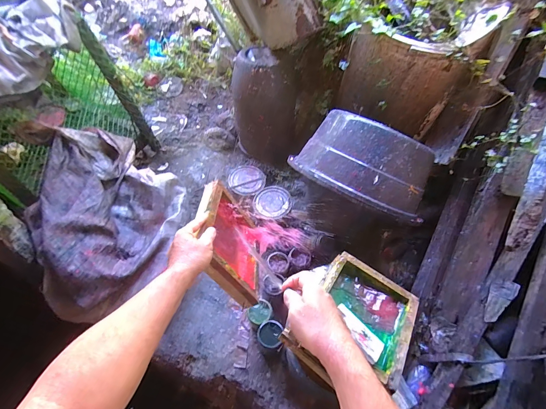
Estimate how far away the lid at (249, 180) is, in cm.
133.0
